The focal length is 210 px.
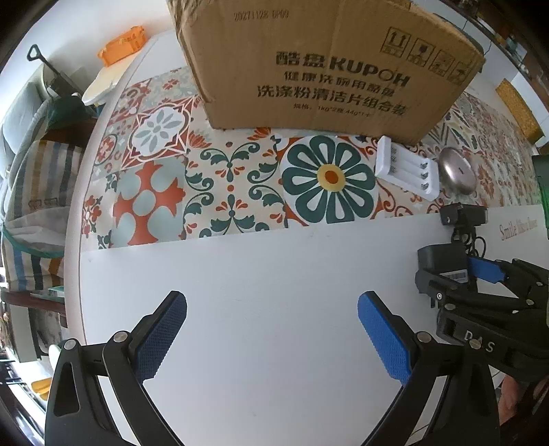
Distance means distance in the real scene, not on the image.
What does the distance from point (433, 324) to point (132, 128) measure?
0.415 metres

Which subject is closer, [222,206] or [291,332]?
[291,332]

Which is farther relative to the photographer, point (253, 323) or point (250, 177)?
point (250, 177)

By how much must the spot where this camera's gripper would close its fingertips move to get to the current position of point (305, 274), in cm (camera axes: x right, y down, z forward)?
(2.6, -0.2, 3.3)

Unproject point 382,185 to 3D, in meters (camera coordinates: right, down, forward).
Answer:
(0.106, -0.047, 0.181)

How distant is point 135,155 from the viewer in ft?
0.641

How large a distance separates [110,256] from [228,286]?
13.2 centimetres

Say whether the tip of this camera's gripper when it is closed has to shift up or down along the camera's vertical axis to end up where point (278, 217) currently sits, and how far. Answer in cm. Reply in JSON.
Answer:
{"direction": "up", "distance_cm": 4.8}

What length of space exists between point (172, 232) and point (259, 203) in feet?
0.269

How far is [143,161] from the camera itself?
0.193 meters

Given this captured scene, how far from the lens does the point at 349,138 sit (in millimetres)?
193

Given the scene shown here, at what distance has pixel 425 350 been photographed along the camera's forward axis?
5.3 centimetres

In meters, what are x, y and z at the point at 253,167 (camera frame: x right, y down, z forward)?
(-0.018, -0.059, 0.186)

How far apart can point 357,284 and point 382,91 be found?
16.2 cm

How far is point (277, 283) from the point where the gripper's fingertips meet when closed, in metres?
0.032

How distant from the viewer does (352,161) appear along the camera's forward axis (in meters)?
0.185

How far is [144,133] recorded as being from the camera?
0.203m

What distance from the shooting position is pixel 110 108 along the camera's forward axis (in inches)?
8.84

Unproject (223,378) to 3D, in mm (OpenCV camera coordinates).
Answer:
(-41, 123, 144)

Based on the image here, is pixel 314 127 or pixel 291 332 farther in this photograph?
pixel 314 127

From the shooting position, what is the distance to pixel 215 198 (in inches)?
7.07

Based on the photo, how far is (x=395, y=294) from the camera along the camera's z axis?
15.7cm

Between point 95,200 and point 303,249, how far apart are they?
0.242 m

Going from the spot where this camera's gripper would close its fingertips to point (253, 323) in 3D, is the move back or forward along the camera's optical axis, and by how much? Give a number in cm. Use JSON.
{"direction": "forward", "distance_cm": 2.5}

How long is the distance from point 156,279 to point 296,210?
138 millimetres
